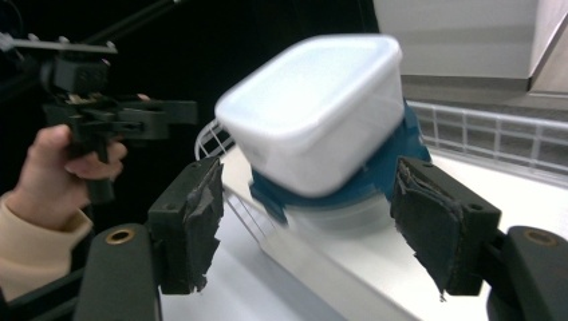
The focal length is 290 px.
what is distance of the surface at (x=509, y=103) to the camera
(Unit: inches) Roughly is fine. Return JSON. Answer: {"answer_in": 59}
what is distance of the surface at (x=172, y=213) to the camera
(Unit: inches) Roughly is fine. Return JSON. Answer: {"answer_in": 3}
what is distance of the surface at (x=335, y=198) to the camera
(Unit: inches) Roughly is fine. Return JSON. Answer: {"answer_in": 8}
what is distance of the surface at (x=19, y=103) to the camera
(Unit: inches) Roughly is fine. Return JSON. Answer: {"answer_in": 34}
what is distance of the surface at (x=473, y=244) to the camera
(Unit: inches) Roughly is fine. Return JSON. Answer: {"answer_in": 3}
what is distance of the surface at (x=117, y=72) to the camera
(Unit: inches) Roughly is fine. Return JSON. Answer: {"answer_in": 40}
